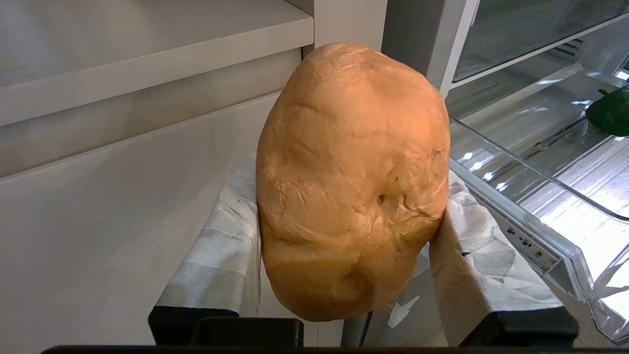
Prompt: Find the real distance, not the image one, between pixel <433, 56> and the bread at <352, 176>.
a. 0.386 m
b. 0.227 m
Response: b

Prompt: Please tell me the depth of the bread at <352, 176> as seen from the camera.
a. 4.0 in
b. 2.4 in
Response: a

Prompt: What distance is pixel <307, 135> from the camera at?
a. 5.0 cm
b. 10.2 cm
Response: b

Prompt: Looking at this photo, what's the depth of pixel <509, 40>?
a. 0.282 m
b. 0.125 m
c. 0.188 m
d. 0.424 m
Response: d

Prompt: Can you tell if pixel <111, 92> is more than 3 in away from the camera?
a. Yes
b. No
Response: a

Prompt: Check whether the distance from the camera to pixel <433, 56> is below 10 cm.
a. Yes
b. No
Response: b

